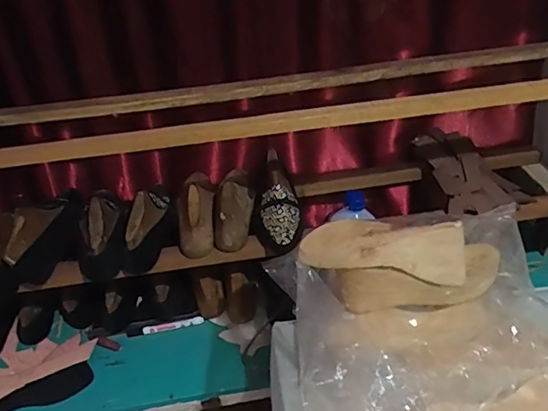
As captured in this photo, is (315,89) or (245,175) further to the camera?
(245,175)

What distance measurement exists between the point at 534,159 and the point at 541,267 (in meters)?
0.232

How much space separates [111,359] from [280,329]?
0.363 meters

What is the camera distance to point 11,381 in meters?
0.874

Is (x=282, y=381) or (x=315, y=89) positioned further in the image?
(x=315, y=89)

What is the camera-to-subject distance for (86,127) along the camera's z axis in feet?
2.707

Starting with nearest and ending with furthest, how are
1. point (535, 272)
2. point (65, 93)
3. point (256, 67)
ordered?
point (65, 93) < point (535, 272) < point (256, 67)

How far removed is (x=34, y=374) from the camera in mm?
882

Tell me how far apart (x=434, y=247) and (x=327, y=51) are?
0.620m

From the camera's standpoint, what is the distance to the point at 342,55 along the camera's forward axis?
1.089m

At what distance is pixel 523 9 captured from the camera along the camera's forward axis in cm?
101.6

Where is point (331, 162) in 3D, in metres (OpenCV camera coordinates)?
(0.131, -0.098, 1.092)

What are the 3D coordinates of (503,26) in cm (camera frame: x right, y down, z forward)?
(49.0, -38.2, 103.2)

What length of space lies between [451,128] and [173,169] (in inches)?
24.89

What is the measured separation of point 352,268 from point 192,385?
439 millimetres

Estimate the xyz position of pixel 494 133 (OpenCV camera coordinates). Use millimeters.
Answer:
(505, -166, 1104)

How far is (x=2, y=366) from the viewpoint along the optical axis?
89.7cm

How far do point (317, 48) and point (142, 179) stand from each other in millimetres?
473

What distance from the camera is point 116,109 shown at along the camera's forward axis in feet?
2.643

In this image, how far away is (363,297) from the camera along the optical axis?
0.614m

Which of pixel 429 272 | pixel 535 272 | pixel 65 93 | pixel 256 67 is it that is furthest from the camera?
pixel 256 67

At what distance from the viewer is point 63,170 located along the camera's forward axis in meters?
1.038

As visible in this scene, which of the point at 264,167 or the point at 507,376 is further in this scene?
the point at 264,167
